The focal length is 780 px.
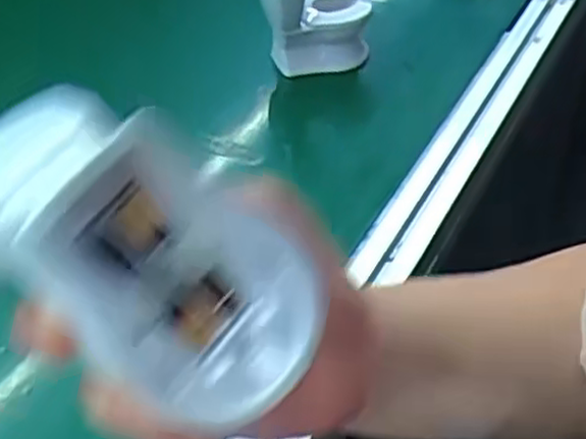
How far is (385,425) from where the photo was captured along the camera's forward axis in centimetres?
33.3

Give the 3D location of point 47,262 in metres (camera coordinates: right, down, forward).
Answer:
(-0.062, 0.011, 0.203)

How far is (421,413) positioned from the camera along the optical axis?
331 millimetres

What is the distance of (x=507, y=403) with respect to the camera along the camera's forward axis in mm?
343

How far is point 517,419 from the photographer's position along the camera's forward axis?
13.69 inches

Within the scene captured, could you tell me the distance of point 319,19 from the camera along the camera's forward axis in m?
0.692

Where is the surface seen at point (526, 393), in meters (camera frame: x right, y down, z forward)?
(0.107, 0.080, 0.343)

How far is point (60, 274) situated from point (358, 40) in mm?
556

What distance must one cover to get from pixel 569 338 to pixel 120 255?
0.818 feet

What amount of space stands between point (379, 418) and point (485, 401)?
0.164 ft

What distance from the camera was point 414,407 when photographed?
0.328m

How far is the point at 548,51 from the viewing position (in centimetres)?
77.4

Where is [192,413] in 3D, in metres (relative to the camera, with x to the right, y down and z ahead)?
(-0.028, 0.055, 0.220)

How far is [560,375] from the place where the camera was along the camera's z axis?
35.3cm

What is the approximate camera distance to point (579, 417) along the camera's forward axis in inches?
13.96
